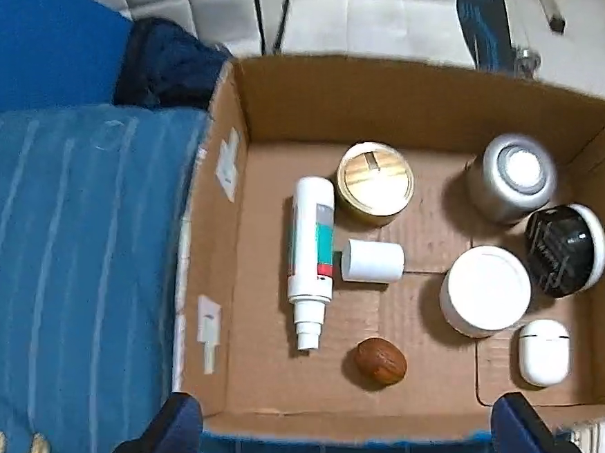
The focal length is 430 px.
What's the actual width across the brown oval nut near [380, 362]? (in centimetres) 4.0 centimetres wide.
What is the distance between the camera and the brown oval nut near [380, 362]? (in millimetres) Around 292 millimetres.
